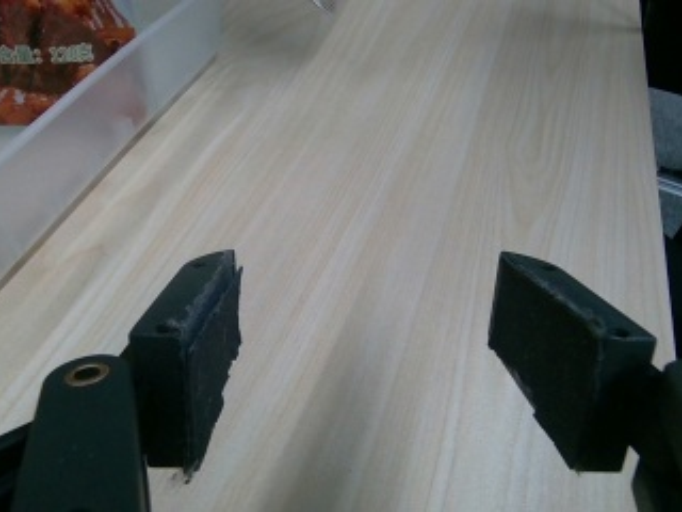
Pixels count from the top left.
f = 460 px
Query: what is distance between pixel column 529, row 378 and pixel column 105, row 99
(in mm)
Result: I get 183 millimeters.
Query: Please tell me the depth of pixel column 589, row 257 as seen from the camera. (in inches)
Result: About 9 inches from the camera.
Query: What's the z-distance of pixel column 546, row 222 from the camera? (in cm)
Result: About 23 centimeters from the camera.
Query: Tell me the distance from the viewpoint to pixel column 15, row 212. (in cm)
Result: Pixel column 15, row 212 sits about 16 centimeters away.
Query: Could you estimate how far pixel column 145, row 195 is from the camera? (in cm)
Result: Roughly 21 centimeters.
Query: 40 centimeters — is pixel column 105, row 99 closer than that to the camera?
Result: yes
